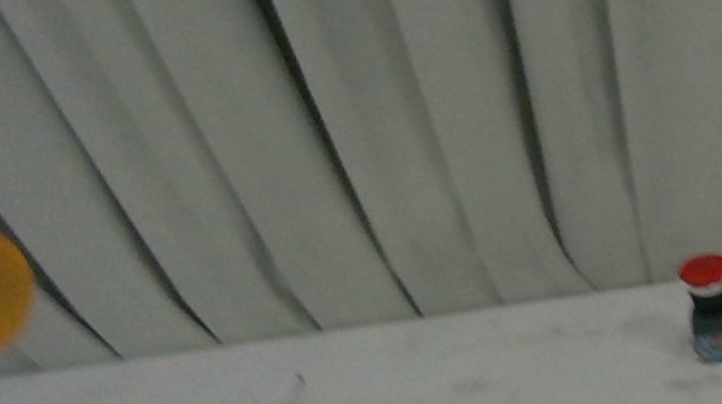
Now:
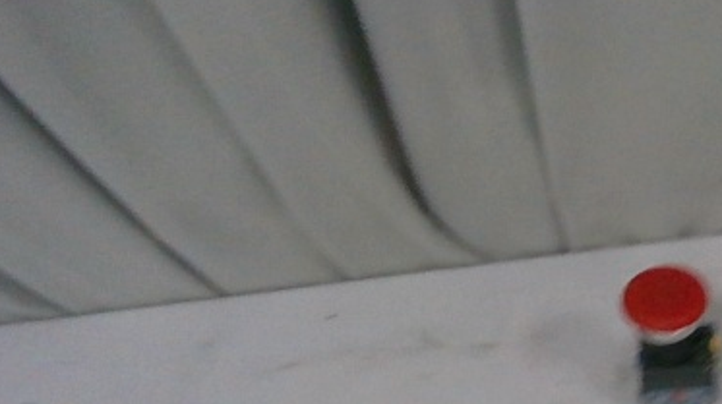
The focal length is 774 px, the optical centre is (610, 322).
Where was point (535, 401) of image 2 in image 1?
[625, 357]
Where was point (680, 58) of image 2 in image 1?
[717, 140]
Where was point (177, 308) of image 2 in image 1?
[390, 324]
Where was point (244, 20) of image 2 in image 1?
[476, 119]
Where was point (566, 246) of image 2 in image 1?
[650, 278]
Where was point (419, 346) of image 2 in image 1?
[550, 335]
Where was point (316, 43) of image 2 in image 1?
[511, 132]
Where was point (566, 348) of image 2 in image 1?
[647, 331]
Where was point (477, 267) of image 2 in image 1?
[591, 294]
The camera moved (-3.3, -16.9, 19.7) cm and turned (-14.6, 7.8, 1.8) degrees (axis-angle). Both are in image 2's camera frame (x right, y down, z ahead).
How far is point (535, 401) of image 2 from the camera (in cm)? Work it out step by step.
Same point in image 1: (625, 357)
Lens distortion: small
With the camera's turn undone = (625, 357) rotated by (14.6, -7.8, -1.8) degrees = (516, 158)
Shift in y = 158 - 401 = -243 px
Pixels from centre = 158 - 322 = -164 px
Depth = (focal length · move down - pixels from centre · move ahead) / shift = (774 · (-16.9) - (-164) · 19.7) / (-243) = (-13080.6 - (-3230.8)) / (-243) = -9849.8 / (-243) = 40.5 cm
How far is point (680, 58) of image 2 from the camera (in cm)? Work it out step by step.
Same point in image 1: (717, 140)
Lens distortion: small
With the camera's turn undone = (717, 140) rotated by (14.6, -7.8, -1.8) degrees = (606, -86)
Shift in y = -86 - 58 = -144 px
Pixels from centre = -86 - 322 = -408 px
Depth = (focal length · move down - pixels from centre · move ahead) / shift = (774 · (-16.9) - (-408) · 19.7) / (-144) = (-13080.6 - (-8037.6)) / (-144) = -5043 / (-144) = 35.0 cm
